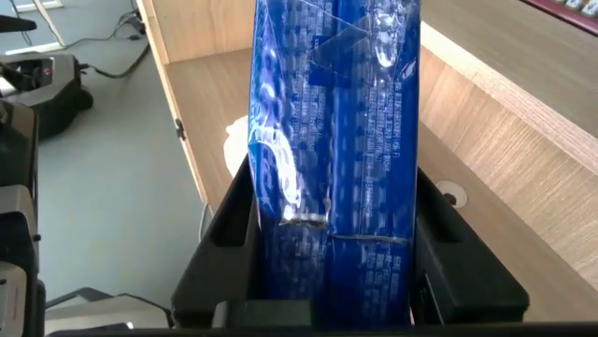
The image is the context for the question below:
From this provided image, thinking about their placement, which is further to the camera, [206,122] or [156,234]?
[156,234]

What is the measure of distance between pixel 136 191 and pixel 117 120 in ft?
1.826

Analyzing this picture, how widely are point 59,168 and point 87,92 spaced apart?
56.2 centimetres

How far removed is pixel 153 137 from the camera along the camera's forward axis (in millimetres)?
1648

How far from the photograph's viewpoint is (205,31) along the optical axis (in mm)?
753

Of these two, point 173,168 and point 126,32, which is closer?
point 173,168

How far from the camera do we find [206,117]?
0.651 m

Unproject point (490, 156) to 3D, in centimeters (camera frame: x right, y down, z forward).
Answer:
(35.1, -1.8, 55.4)

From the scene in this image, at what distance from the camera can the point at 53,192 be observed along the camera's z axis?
1411 millimetres

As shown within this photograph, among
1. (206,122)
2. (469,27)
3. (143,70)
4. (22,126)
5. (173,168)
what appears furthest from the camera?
(143,70)

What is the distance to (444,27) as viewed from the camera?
38.9cm

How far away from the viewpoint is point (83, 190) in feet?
4.655

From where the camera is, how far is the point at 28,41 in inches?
83.19

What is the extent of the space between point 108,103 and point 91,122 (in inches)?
6.59

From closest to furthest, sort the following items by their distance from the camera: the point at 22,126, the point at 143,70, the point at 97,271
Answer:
the point at 22,126 < the point at 97,271 < the point at 143,70

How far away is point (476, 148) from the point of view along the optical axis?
1.881 ft

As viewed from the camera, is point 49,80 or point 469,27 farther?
point 49,80

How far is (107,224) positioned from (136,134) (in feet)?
1.797

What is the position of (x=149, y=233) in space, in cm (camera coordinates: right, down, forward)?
(-62.3, 28.1, 128.5)

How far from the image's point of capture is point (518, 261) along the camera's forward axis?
1.573ft

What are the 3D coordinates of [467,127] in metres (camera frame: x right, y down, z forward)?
(0.324, -0.074, 0.580)

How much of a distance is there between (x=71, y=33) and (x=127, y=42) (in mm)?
424

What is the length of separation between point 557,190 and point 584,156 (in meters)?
0.239
